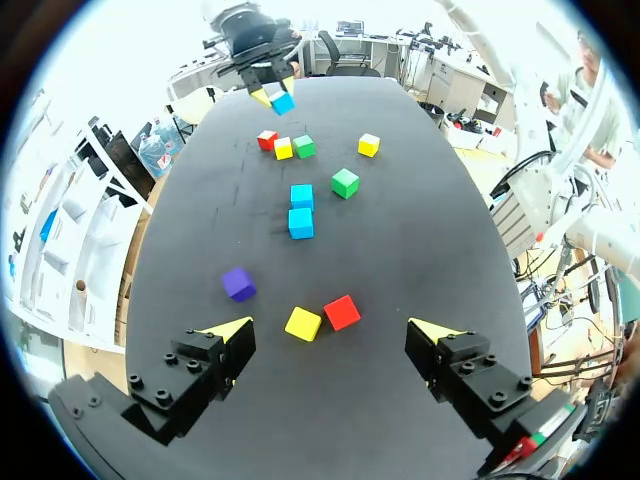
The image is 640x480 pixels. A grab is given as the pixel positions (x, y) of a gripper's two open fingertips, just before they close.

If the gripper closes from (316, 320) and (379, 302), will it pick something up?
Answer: No

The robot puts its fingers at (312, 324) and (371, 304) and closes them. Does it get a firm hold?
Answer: No

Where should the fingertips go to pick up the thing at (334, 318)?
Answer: [[337, 293], [346, 337]]

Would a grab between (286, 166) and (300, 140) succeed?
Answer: No

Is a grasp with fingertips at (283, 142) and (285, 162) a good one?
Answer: Yes

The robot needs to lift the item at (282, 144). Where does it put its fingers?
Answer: [[278, 165], [295, 139]]

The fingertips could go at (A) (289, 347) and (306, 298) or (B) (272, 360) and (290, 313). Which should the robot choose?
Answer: A

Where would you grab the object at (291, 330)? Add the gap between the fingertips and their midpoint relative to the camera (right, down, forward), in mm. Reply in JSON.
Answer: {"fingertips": [[285, 316], [326, 334]], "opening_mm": 53, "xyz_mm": [-28, 95, 232]}

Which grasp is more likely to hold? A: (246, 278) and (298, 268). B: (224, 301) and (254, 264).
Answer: B

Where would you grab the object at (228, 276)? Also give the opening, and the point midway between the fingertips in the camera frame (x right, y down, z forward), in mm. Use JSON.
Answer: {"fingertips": [[226, 296], [258, 275]], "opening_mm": 54, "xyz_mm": [-114, 54, 255]}

